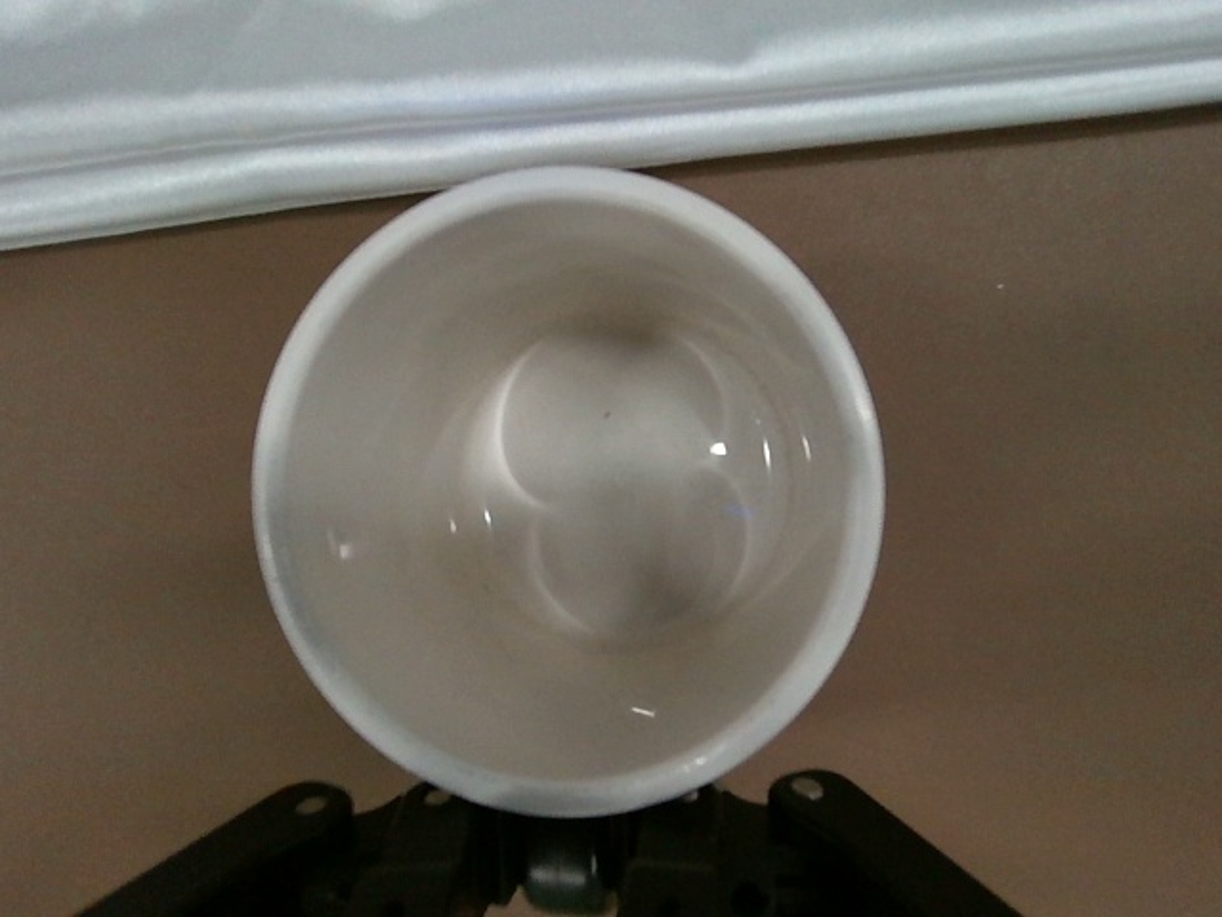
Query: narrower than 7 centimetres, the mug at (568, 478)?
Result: no
